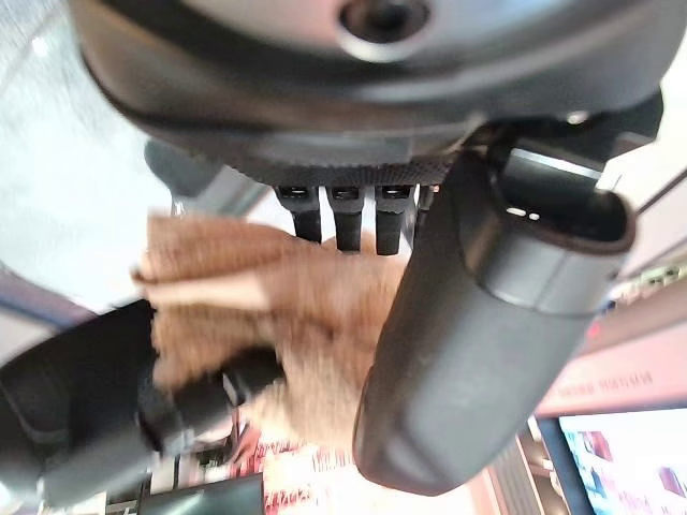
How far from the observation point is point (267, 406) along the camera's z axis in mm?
147

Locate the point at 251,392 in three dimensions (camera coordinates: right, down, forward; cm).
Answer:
(-4.6, 5.1, 13.7)

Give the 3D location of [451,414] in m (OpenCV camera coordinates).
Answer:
(0.021, 0.033, 0.075)

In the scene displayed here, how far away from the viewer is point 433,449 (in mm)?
82

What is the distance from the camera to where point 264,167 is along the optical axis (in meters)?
0.078

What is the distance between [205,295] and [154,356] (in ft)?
0.153

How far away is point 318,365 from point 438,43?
0.388 feet

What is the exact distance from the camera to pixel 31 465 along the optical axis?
13.8cm

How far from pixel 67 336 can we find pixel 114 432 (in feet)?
0.222

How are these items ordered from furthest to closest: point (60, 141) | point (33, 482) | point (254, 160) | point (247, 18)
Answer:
point (60, 141), point (33, 482), point (254, 160), point (247, 18)

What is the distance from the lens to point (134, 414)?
0.153 m

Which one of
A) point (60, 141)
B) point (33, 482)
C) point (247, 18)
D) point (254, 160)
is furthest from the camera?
point (60, 141)

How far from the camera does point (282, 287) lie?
14.3cm

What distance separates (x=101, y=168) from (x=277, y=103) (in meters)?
1.004

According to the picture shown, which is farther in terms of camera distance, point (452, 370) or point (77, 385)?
point (77, 385)

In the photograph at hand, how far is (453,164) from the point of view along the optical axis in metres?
0.063

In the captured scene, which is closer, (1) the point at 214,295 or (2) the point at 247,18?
(2) the point at 247,18

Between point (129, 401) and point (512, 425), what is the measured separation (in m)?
0.170

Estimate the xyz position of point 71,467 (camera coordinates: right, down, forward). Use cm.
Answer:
(-13.0, 8.8, 14.4)

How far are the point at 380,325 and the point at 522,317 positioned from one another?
85mm

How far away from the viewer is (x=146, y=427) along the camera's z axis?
0.493 feet

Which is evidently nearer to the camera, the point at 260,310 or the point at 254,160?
the point at 254,160

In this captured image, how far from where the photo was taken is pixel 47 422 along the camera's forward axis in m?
0.149
